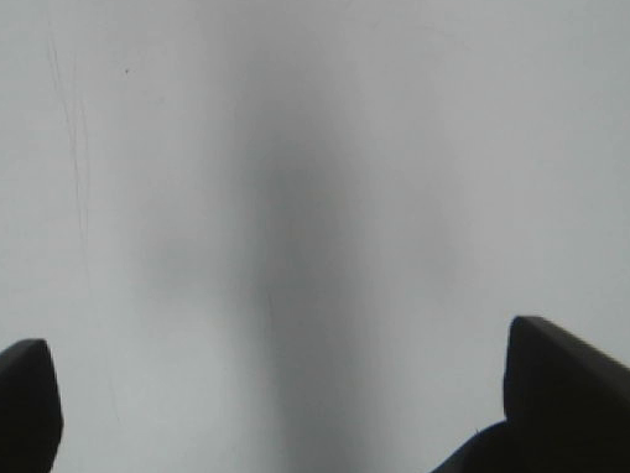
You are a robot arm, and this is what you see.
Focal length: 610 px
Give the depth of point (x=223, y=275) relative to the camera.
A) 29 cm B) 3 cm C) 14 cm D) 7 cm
A)
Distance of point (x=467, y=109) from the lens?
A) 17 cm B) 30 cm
B)
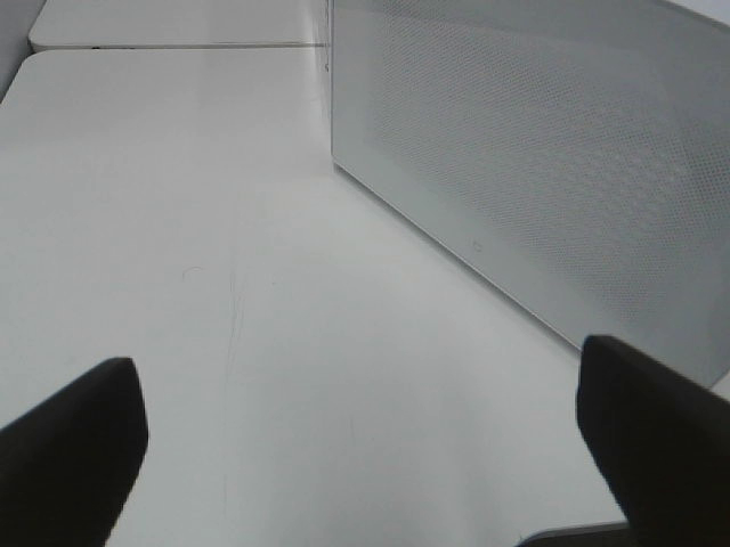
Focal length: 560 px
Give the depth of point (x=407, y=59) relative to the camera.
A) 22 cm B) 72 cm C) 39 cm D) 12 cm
C)
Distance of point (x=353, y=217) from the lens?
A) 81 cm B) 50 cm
B)
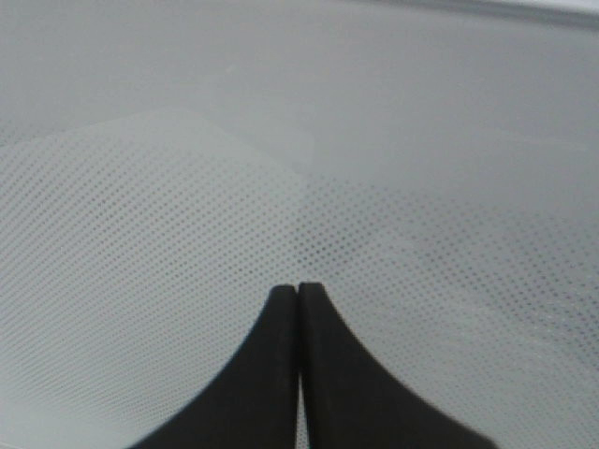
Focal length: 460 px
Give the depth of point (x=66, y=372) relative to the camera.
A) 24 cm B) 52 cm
A)
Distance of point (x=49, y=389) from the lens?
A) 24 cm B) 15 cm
A)
